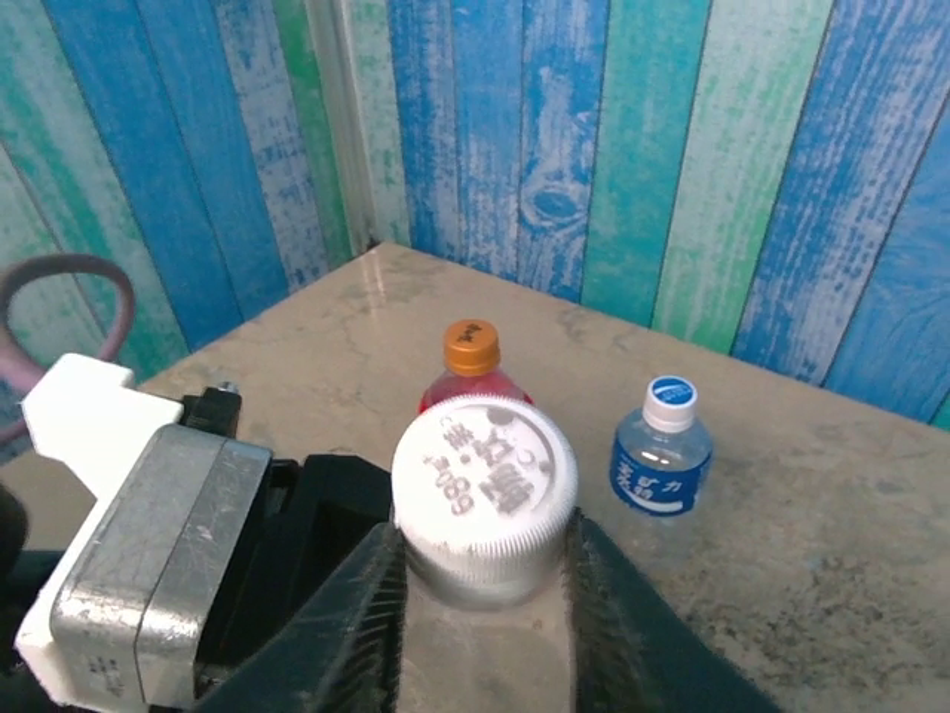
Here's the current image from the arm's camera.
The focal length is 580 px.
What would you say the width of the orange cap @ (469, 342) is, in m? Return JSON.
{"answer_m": 0.029}

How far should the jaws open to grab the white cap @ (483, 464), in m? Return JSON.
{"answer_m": 0.028}

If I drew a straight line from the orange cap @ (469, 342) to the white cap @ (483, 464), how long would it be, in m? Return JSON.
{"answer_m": 0.219}

